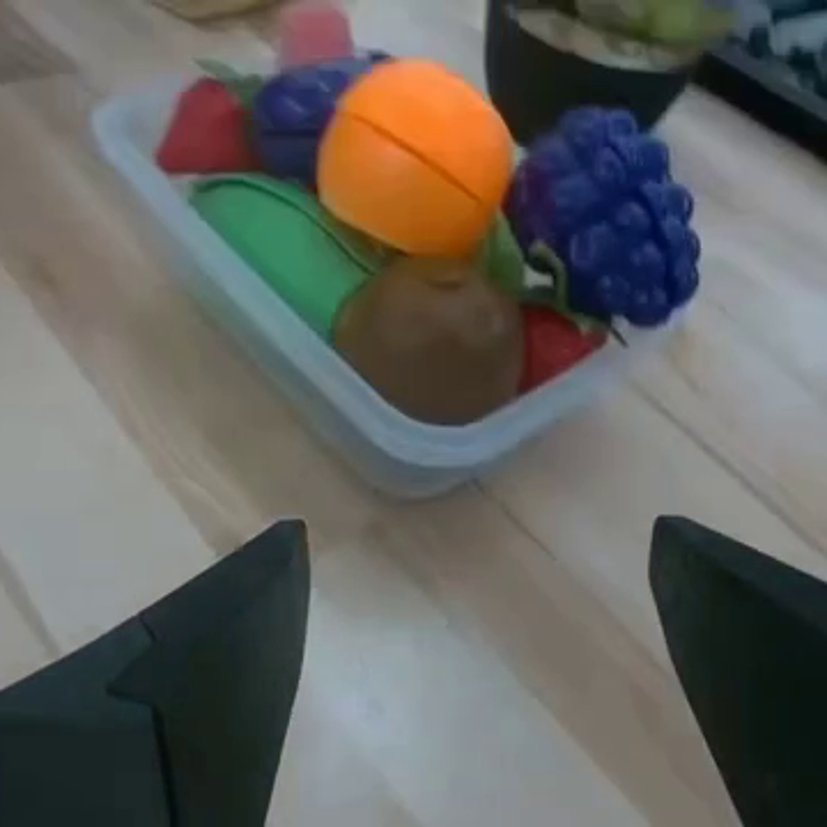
Operator: Is the orange on the gripper's line, within 2.6 centimetres? Answer in JSON.
Robot: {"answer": false}
Operator: Is the red strawberry located at (207, 138) on the gripper's line, within 4 centimetres? Answer in JSON.
Robot: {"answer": false}
Operator: How much does the wrist need to advance for the fingertips to be even with the red strawberry located at (207, 138), in centimetres? Answer in JSON.
Robot: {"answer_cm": 16}
Operator: In gripper-forward terms, how far away is the orange from the tips, in centimetres? Answer in JSON.
Robot: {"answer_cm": 10}
